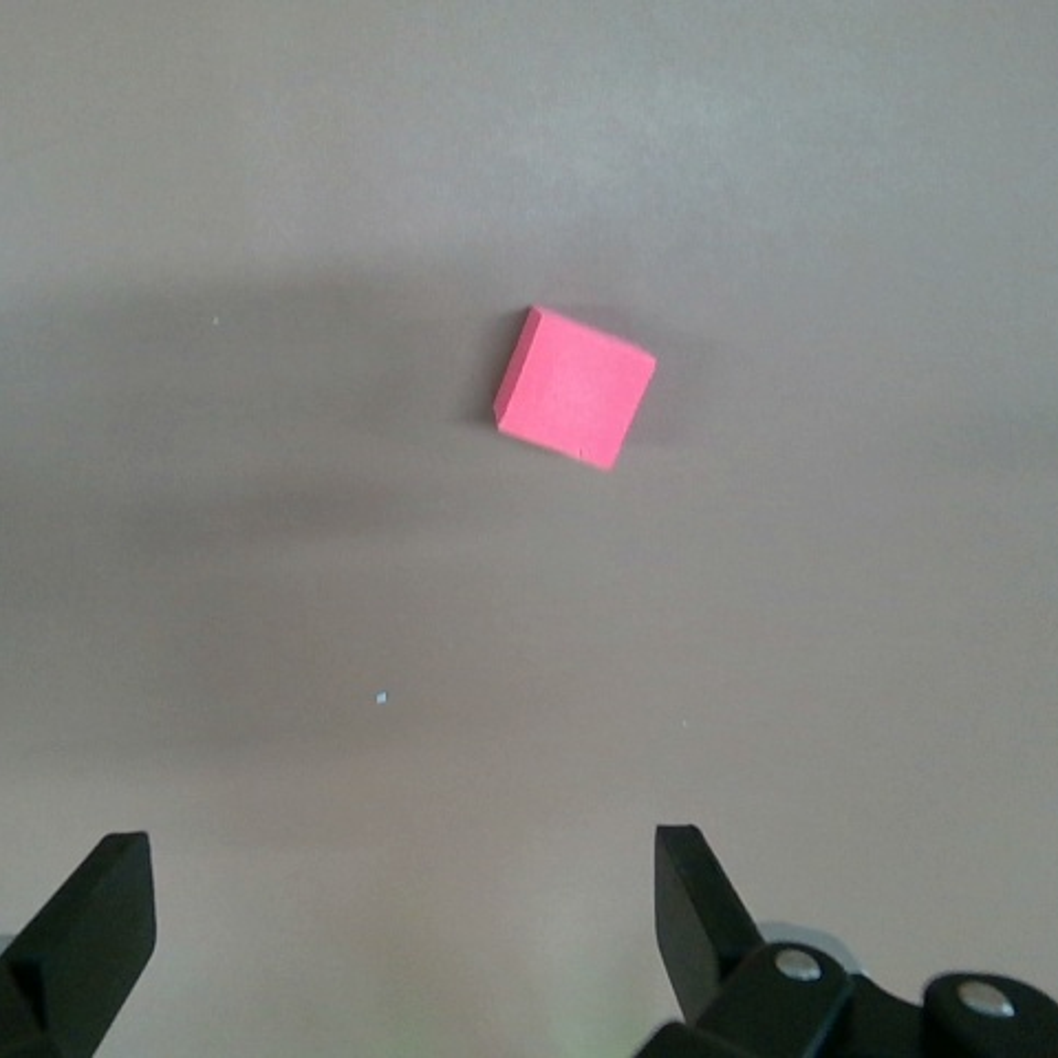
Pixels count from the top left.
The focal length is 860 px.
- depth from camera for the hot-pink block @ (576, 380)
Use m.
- Somewhere near 0.418 metres.
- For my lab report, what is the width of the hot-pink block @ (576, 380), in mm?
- About 66 millimetres across.
